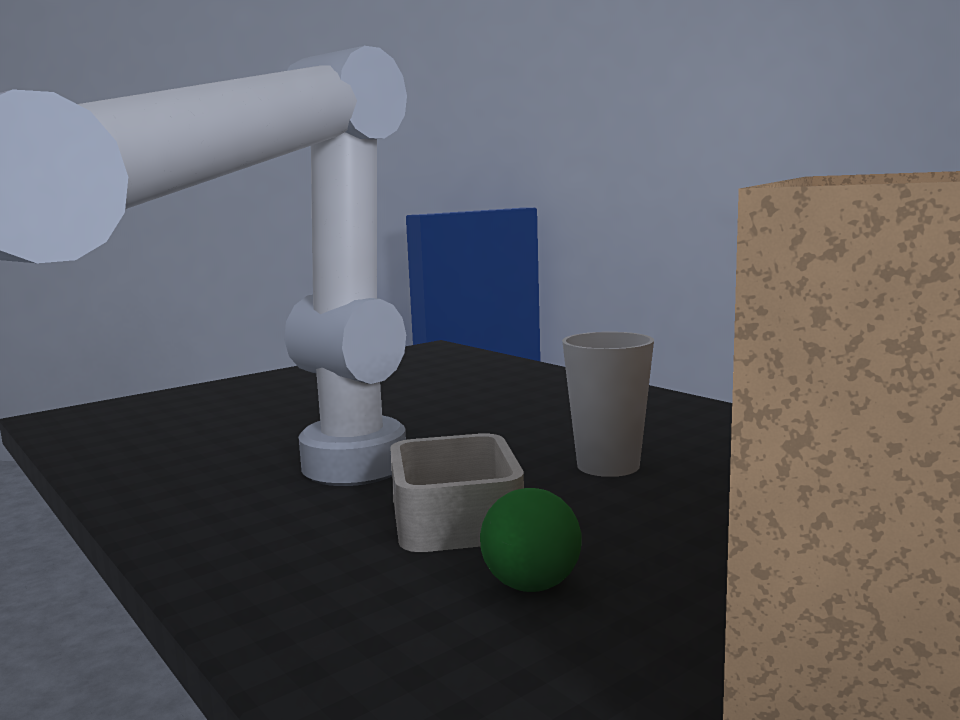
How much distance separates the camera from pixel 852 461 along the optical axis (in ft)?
0.83

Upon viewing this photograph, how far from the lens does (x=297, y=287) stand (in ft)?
10.17

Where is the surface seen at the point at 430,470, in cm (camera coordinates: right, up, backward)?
(-3.6, -8.1, -60.3)

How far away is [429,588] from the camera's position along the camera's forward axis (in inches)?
18.34

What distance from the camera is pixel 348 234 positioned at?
609mm

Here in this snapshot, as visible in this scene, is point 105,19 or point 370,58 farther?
point 105,19

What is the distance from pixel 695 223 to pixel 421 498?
2432 mm

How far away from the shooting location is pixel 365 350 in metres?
0.61

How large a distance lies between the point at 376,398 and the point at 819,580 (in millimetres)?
427

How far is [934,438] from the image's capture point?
0.24 metres

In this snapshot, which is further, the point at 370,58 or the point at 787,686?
the point at 370,58

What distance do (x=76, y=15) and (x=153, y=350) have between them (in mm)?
1283

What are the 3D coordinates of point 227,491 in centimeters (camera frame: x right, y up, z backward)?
(-19.4, -10.1, -62.8)

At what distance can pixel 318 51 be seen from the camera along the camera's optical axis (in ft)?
9.48

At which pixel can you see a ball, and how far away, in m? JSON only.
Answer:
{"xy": [530, 539], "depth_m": 0.431}

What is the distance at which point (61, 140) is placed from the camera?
0.32 m

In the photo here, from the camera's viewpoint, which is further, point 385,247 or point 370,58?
point 385,247

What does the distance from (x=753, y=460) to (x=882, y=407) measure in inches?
1.66
